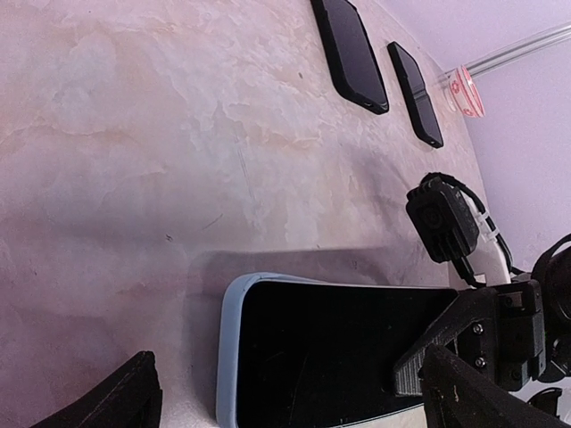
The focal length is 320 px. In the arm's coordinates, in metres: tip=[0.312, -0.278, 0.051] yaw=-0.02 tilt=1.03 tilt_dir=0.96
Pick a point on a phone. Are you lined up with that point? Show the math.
Phone: pixel (417, 98)
Going straight down, the gripper lands at: (246, 363)
Error right in the image ~ 0.248 m
Error up in the image ~ 0.268 m
Image right, in the arm's axes = (cos(yaw), sin(yaw)) = (cos(-0.02), sin(-0.02)) = (1.000, -0.020)
Image up, in the arm's axes = (-sin(yaw), cos(yaw)) = (0.020, 1.000)
Move = error right * image right + error up * image up = 0.248 * (1.000, -0.020) + 0.268 * (0.020, 1.000) = (0.253, 0.263) m
New position = tip + move = (0.312, -0.278) + (0.253, 0.263) = (0.565, -0.015) m
Distance to move = sqrt(0.253**2 + 0.263**2) = 0.365 m
Lined up (within 0.02 m)? 0.365 >= 0.02, so no
